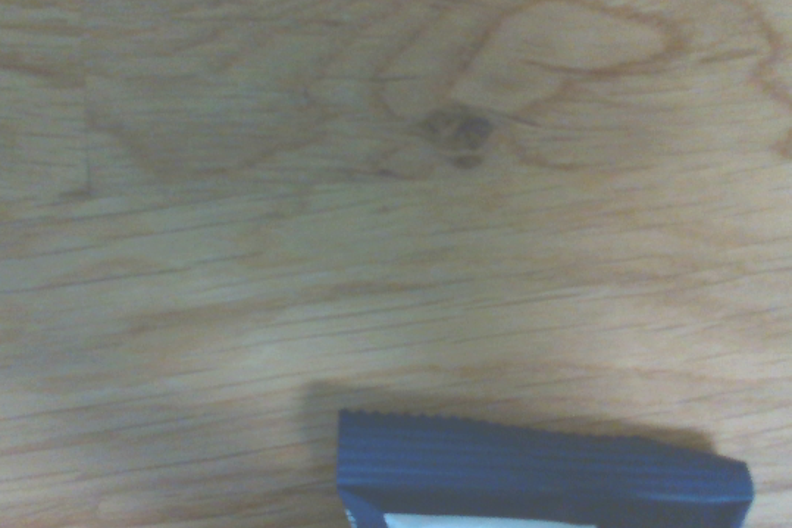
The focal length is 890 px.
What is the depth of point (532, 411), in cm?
15.2
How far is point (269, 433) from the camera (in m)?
0.15
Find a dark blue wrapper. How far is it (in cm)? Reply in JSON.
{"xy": [542, 500], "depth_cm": 13.7}
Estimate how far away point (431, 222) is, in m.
0.15
